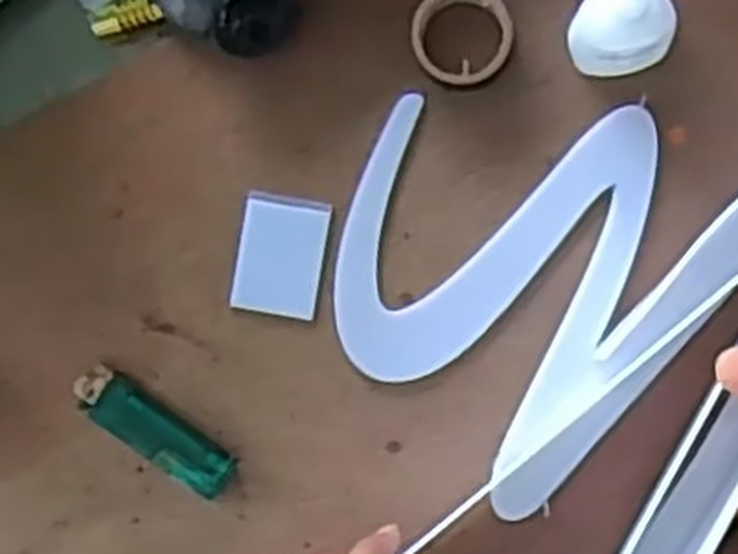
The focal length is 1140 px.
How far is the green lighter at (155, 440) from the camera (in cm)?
51.8
